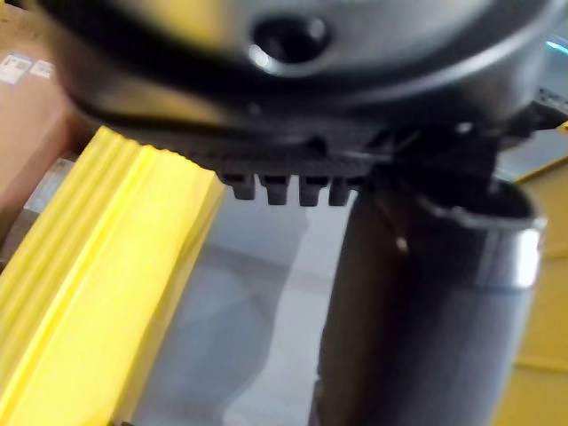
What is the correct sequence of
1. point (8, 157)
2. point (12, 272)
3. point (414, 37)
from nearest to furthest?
point (414, 37) → point (12, 272) → point (8, 157)

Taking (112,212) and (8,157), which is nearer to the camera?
(112,212)

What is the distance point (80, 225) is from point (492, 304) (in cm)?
25.5

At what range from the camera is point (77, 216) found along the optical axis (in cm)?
20.4

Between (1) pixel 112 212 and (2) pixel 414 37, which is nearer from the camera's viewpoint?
(2) pixel 414 37

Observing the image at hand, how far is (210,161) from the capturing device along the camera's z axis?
0.061 metres

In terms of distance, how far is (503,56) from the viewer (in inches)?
1.57

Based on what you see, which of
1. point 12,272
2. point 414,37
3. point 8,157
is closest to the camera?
point 414,37

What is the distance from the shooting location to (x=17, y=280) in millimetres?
185

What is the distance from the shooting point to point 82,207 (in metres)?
0.206

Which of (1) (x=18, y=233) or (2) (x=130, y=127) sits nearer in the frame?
(2) (x=130, y=127)

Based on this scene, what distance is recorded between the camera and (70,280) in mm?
197

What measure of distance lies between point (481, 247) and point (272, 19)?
0.048 metres

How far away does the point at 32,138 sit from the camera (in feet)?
1.314

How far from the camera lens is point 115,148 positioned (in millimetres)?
221

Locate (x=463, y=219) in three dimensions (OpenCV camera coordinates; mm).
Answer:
(26, -1, 42)

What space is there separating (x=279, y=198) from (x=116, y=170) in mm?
179

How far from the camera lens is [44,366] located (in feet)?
0.633

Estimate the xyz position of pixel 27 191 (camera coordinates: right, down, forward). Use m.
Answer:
(-0.414, -0.055, 0.402)

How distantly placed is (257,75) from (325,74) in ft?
0.037

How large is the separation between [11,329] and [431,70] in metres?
0.272

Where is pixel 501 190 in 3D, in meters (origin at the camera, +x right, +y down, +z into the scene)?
(0.038, -0.007, 0.049)

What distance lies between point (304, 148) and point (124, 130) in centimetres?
3.6
